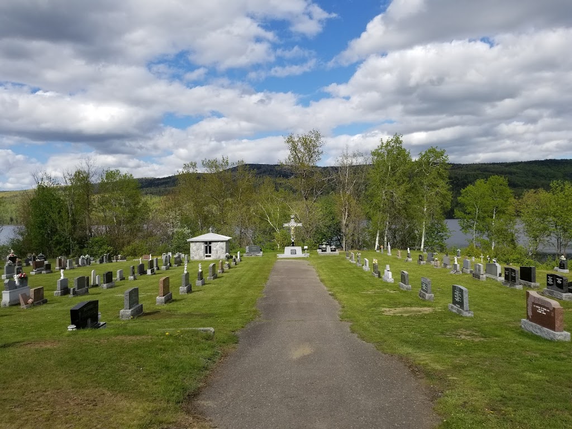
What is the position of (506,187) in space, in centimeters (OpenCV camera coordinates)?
(3183, -391, 5322)

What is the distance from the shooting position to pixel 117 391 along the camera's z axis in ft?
21.9

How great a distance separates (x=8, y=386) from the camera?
6.60 meters

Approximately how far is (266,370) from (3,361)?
556 cm

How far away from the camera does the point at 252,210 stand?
2172 inches

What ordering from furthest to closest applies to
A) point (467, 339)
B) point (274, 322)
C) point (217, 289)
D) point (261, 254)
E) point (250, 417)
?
point (261, 254), point (217, 289), point (274, 322), point (467, 339), point (250, 417)

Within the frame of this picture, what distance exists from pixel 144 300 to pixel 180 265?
755 inches

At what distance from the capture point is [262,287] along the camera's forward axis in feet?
68.1

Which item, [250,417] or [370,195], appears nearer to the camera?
[250,417]

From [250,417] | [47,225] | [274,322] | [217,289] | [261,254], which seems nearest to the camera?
[250,417]

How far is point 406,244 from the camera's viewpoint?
55.7 m

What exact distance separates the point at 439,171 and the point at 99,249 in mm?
45053

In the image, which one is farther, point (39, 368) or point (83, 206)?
point (83, 206)

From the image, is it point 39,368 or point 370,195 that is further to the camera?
point 370,195

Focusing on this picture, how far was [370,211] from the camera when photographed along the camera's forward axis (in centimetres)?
4934

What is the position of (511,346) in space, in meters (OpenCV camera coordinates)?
(5.73, 3.34, 9.35)

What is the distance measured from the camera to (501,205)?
170ft

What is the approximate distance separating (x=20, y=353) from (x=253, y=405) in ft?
18.5

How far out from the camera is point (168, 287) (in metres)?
17.0

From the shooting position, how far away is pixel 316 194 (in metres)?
51.9

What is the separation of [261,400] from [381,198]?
4283 centimetres

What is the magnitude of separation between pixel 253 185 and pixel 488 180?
3705 cm

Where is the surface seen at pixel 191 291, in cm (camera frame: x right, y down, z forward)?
(-501, 411, 1959)
